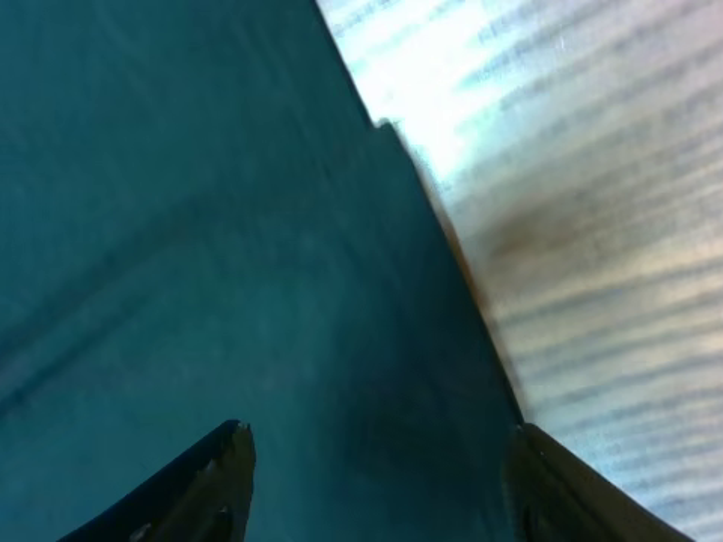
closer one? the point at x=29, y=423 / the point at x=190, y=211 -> point at x=190, y=211
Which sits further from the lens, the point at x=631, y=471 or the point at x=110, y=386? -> point at x=110, y=386
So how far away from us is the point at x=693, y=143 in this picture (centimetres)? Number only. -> 12.2
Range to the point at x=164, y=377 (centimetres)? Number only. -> 16.6
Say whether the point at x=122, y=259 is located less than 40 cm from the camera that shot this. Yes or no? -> Yes
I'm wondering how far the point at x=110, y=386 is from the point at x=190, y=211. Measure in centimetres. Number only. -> 7.0
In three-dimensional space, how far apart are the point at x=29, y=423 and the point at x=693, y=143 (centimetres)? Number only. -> 23.4
